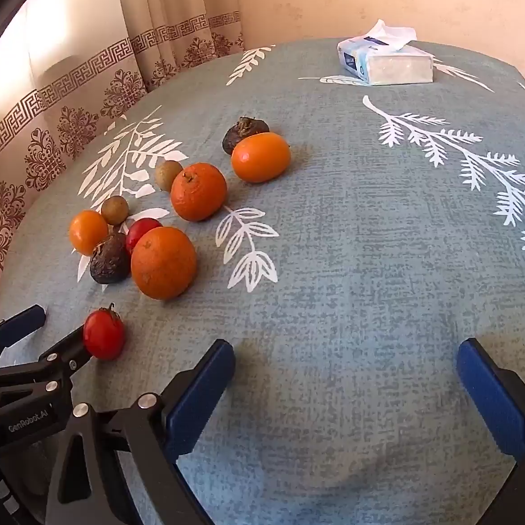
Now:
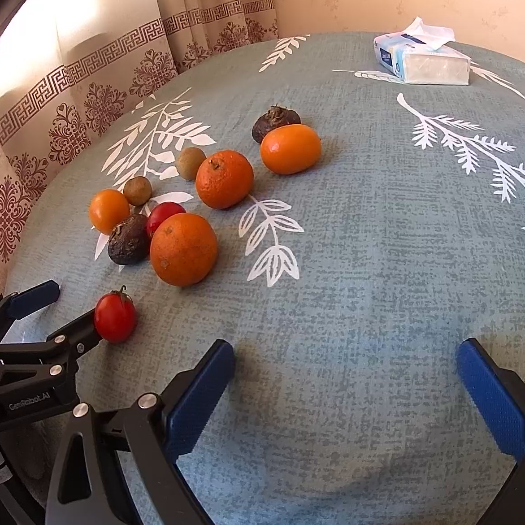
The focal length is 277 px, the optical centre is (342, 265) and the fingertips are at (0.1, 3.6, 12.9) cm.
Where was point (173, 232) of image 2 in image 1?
[152, 246]
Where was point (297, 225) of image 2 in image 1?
[271, 230]
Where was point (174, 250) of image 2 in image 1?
[154, 263]
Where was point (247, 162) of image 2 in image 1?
[219, 174]
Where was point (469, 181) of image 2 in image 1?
[438, 173]
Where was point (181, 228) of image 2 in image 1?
[160, 241]
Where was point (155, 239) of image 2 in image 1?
[135, 254]
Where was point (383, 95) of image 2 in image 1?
[349, 98]
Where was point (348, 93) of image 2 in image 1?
[314, 100]
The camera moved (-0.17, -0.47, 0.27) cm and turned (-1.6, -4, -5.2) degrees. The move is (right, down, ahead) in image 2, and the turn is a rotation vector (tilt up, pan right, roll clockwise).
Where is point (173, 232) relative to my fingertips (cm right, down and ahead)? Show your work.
In image 1: (152, 246)
Lens distortion: too large to triangulate
Depth ≈ 11.8 cm
Right of the camera ≈ -8.4 cm
Down from the camera ≈ -1.6 cm
From the fingertips = (right, down, depth) − fingertips = (-8.4, -1.6, 11.8) − (0.1, 3.6, 12.9) = (-8.5, -5.2, -1.1) cm
Between the fingers? no
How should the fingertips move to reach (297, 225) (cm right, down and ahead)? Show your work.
In image 1: (271, 230)
Lens distortion: small
With the camera's turn undone = (271, 230) rotated by (1.6, 4, 5.2) degrees = (295, 217)
Disparity in y = 217 − 225 = -8 px, too small to triangulate
Depth ≈ 15.4 cm
Right of the camera = (x − centre x) × depth / focal length = (297 − 342) × 15.4 / 277 = -2.5 cm
Down from the camera = (y − centre y) × depth / focal length = (225 − 265) × 15.4 / 277 = -2.2 cm
From the fingertips = (right, down, depth) − fingertips = (-2.5, -2.2, 15.4) − (0.1, 3.6, 12.9) = (-2.6, -5.8, 2.5) cm
Between the fingers? no
